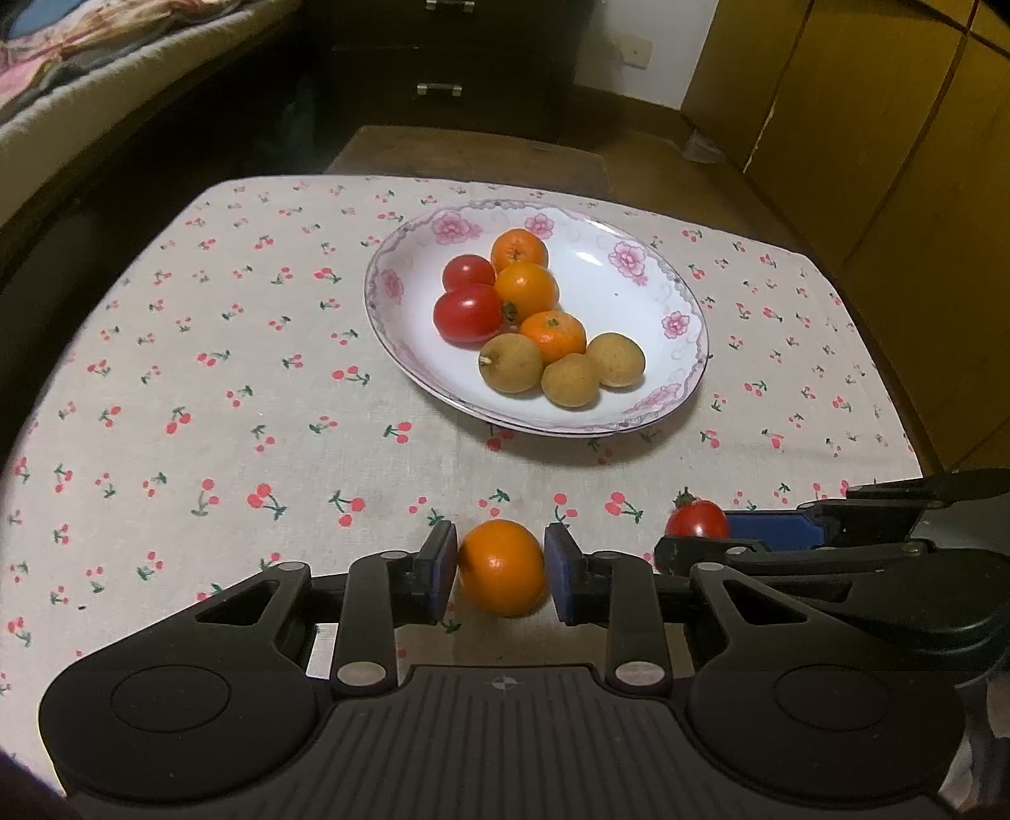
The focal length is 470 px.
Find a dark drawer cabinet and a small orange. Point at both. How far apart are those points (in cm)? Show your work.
Dark drawer cabinet: pixel (436, 64), depth ≈ 75.1 cm
Small orange: pixel (502, 566), depth ≈ 14.5 cm
Gap across the image ≈ 79.7 cm
Depth gap = 75.1 − 14.5 = 60.6 cm
Total distance = √(gap across the image² + depth gap²) = √(79.7² + 60.6²) = 100.1 cm
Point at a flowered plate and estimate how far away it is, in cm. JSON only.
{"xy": [632, 410], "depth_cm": 21.9}
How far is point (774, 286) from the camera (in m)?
0.347
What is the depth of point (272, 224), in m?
0.299
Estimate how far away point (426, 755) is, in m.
0.045
